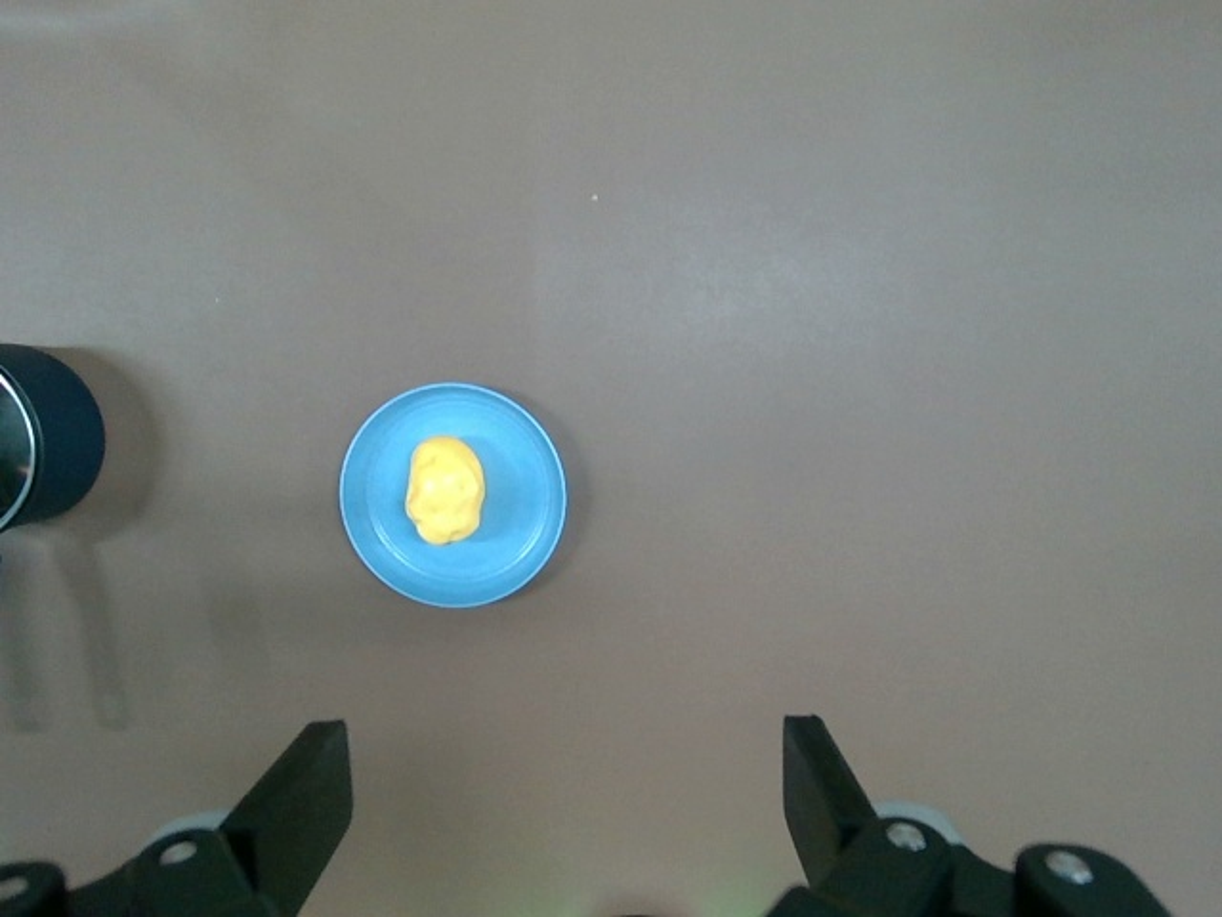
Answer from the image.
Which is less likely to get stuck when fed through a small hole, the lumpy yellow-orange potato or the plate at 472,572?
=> the lumpy yellow-orange potato
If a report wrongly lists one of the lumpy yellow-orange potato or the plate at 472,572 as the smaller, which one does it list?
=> the plate
